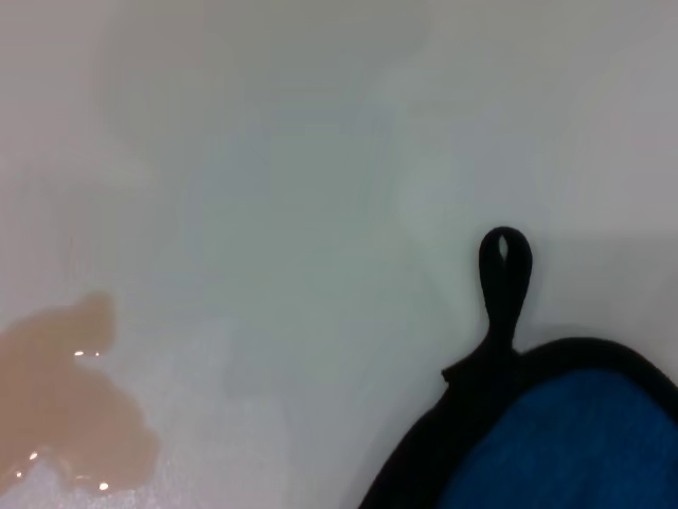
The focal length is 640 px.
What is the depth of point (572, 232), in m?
0.20
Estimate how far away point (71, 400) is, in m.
0.18
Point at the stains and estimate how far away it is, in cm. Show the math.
Position in the image: (64, 414)
Edge pixels: (76, 304), (79, 486)
Size in pixels = √((79 - 76)² + (486 - 304)²) = 182 px
Real size ≈ 5.1 cm
Depth = focal length · real size / size in pixels = 640 · 5.1 / 182 = 17.9 cm
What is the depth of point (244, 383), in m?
0.19
